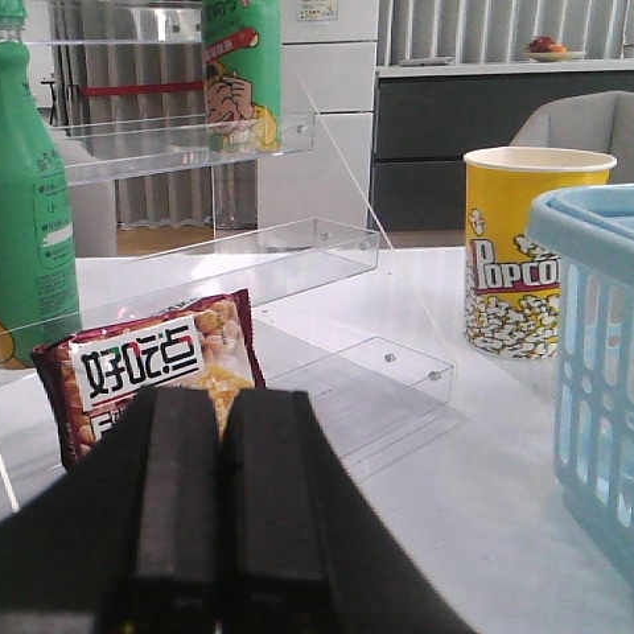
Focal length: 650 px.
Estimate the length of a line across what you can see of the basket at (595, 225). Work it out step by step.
Real size ≈ 19.9 cm
Edges: (586, 188), (586, 527)
Size in the image = 527 − 188 = 339 px
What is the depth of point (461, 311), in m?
0.710
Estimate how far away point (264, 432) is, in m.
0.097
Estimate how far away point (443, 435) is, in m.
0.486
